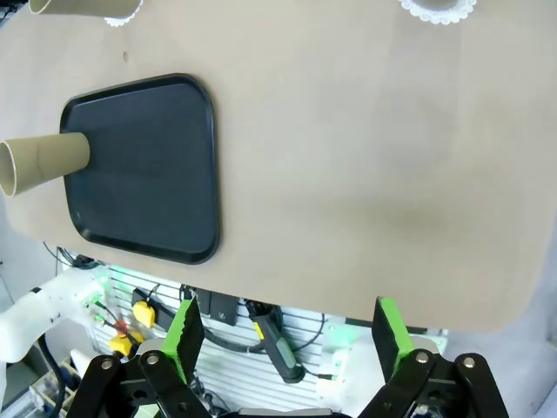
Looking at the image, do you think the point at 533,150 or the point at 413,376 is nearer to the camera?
the point at 413,376

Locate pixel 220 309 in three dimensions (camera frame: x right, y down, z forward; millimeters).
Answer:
(-125, 193, 641)

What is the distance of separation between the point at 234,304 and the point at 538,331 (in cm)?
122.3

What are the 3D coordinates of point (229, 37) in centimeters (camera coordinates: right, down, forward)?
(-6.1, -21.8, 33.6)

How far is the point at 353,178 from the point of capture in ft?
1.12

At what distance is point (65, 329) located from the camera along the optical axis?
2.46 m

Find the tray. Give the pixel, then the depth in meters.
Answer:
(144, 166), 0.429 meters

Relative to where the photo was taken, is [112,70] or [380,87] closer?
[380,87]

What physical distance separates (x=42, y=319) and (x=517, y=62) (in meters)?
1.01

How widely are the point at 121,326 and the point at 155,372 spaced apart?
0.81 meters

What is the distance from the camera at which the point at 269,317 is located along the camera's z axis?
1.921 ft

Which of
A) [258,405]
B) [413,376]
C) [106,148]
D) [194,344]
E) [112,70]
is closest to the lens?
[413,376]

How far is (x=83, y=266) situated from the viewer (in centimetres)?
74.7

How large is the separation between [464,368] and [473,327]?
334 mm

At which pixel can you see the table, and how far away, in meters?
[348, 157], 0.337 meters

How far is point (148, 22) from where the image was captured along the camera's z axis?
361 mm

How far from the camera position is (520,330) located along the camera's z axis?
0.94 m

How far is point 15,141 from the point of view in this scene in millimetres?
320

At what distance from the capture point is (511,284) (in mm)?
311
